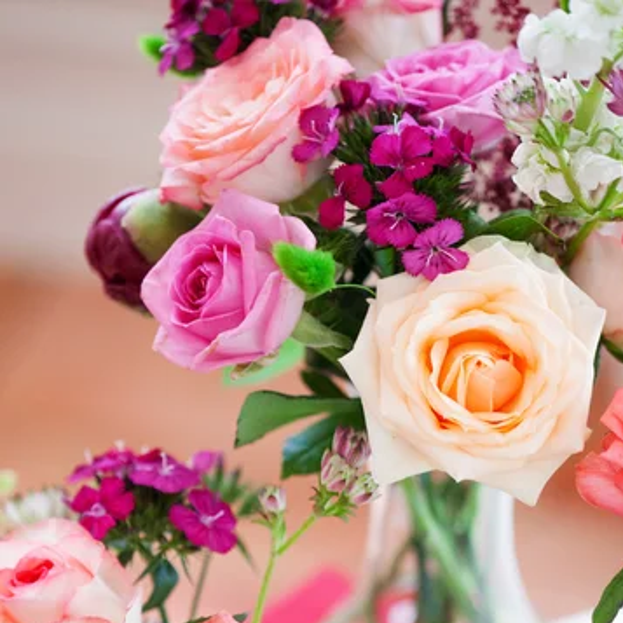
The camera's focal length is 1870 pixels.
width of the purple wildflower cluster seen at column 395, row 185 in scene - 59 mm.
the purple wildflower cluster seen at column 395, row 185 distance to camera - 650 mm.
distance between the cream rose seen at column 479, row 370 and the purple wildflower cluster seen at column 395, row 185 - 71 mm.
